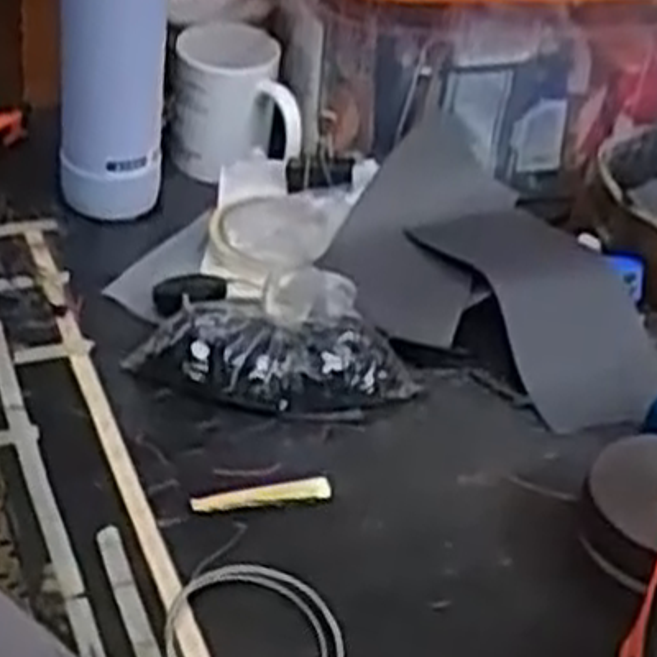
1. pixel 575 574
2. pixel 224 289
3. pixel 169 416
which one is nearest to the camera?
pixel 575 574

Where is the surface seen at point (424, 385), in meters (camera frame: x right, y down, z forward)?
(0.061, 0.038, 0.843)

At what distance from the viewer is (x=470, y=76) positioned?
1005 mm

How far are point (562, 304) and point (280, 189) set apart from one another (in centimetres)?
24.1

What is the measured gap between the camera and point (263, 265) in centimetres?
90.0

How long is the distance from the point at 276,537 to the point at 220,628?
81mm

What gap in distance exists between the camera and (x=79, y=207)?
1.004 metres

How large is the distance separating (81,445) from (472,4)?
0.424m

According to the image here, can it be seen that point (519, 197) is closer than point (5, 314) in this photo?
No

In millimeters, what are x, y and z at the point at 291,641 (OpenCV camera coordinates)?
(-19, 164, 656)

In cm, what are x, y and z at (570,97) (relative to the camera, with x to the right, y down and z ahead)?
(17.6, -16.7, 100.2)

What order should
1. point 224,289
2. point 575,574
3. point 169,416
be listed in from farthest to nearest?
point 224,289
point 169,416
point 575,574

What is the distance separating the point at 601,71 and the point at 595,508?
0.437 m

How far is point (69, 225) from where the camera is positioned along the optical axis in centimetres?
101.1

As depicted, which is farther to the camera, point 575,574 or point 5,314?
point 5,314

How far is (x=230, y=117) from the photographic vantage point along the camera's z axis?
999 mm

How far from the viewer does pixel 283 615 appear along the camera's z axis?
665mm

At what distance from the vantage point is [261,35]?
1.049 meters

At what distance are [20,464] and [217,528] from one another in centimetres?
12.6

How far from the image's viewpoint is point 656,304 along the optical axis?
0.949 meters

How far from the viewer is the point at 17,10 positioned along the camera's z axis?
3.515ft

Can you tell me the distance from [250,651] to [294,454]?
6.90 inches
